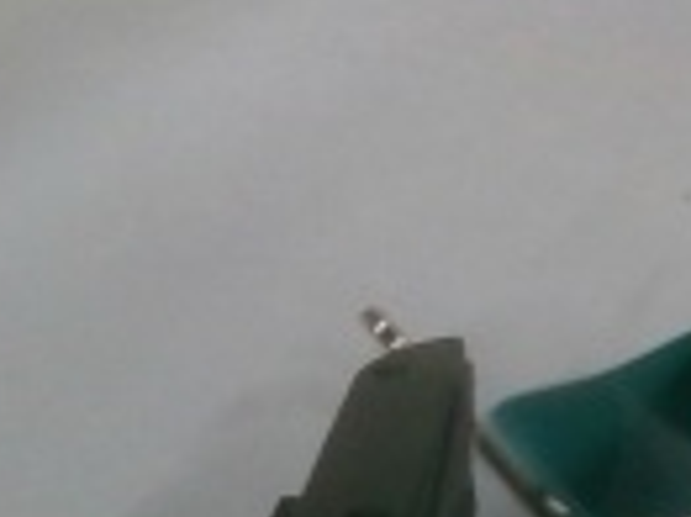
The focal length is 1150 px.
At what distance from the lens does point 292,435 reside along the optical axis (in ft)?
0.442

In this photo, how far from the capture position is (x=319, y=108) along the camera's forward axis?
17.2cm

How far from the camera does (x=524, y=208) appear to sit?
16.0 cm

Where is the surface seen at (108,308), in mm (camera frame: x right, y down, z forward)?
(-28, 7, 147)

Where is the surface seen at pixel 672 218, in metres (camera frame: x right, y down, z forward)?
(0.047, -0.006, 0.159)

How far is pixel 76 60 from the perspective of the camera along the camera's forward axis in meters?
0.177

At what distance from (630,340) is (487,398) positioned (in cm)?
2.2

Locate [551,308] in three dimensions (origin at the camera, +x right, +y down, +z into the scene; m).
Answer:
(0.027, 0.007, 0.148)

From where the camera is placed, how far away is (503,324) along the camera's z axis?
146 millimetres

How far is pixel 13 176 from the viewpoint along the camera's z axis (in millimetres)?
161

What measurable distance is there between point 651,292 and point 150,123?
2.90 inches

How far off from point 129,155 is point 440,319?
50 mm

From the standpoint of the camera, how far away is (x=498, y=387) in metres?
0.139

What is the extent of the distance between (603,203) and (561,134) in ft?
0.048

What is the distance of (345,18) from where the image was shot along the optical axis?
18.6 cm

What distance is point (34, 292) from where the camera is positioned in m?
0.148
